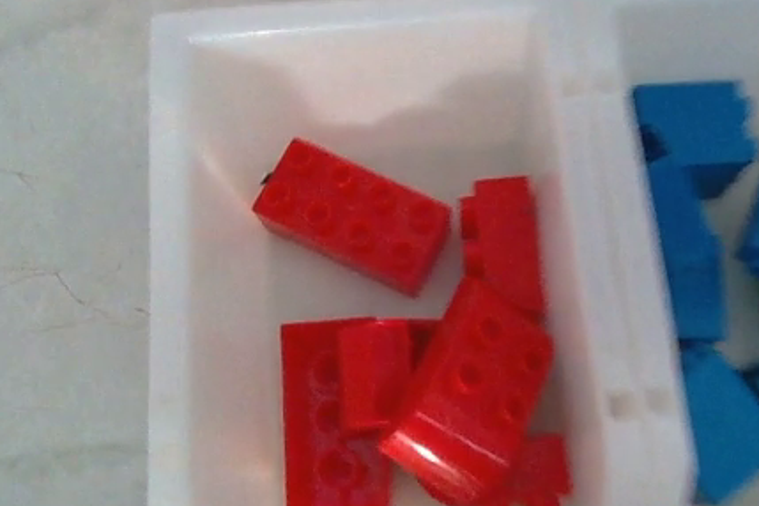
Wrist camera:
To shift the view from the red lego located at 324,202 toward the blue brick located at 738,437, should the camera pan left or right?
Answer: Right.
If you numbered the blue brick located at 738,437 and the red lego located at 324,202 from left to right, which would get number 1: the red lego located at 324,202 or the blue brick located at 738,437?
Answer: The red lego.
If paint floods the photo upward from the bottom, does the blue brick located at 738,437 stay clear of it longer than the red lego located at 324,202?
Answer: No.
